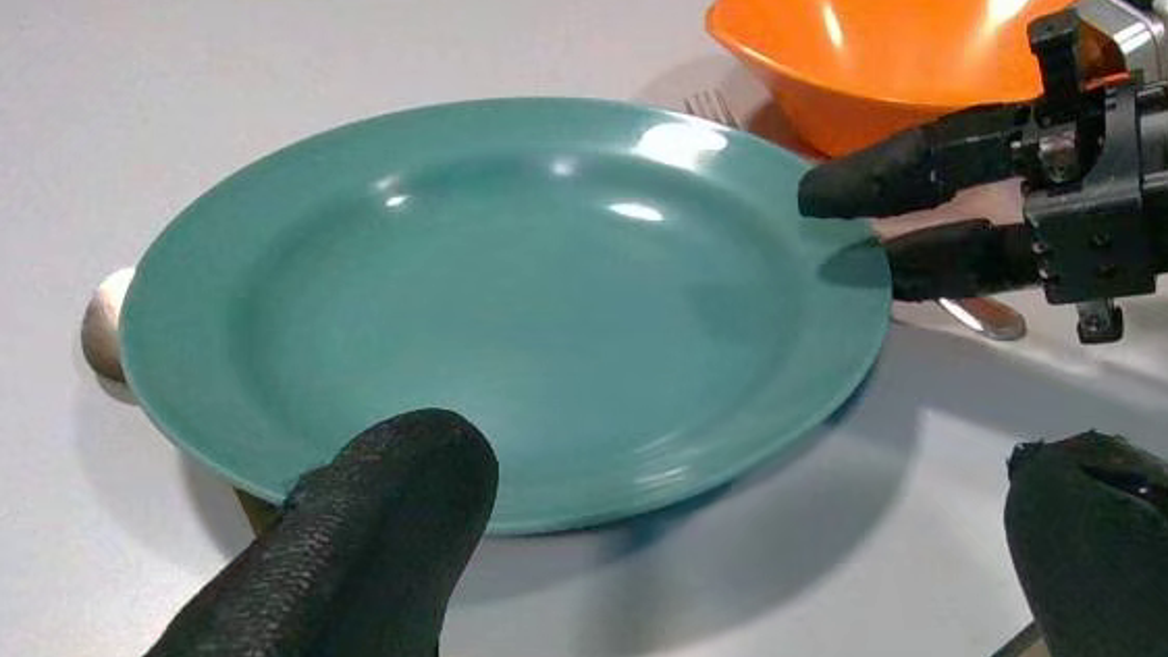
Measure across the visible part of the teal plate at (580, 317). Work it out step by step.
True size ≈ 20.9 cm
Edges: (123, 317), (886, 317)
Size in the image = 886 - 123 = 763 px
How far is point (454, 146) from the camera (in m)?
0.314
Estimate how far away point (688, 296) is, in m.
0.285
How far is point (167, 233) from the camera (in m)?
0.252
